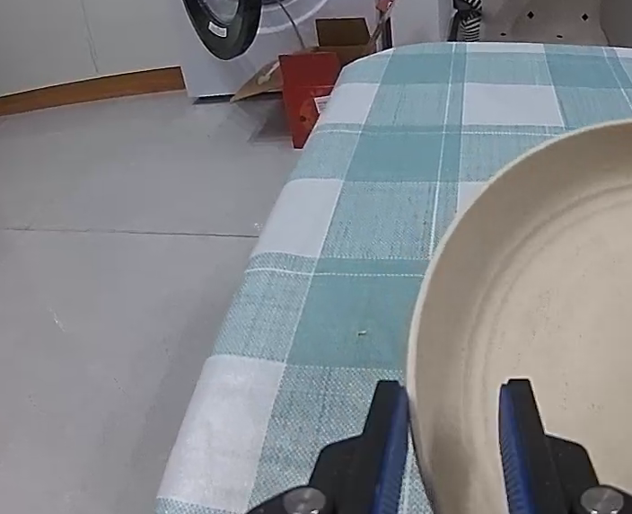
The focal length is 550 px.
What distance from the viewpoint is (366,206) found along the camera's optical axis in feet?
1.108

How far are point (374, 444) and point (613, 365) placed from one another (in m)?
0.091

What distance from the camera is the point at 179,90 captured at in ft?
5.780

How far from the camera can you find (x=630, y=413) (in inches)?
5.32

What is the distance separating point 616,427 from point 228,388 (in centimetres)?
17.2

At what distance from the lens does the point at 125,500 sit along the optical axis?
28.68 inches

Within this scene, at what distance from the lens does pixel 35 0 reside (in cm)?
164.8

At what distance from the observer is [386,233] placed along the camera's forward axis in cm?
31.6

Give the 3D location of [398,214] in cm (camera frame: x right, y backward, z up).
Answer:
(4.9, -32.7, 2.6)

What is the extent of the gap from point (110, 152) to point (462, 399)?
1.577 metres

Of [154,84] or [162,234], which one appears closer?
[162,234]

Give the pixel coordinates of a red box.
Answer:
[317, 88]

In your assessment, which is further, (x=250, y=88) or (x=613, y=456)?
(x=250, y=88)

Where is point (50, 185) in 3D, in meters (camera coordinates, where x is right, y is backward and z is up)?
(-0.787, -1.472, 0.198)

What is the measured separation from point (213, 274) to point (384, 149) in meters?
0.720

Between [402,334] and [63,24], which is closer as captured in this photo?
[402,334]

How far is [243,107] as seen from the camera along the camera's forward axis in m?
1.557

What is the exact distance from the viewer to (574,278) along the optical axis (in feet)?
0.546
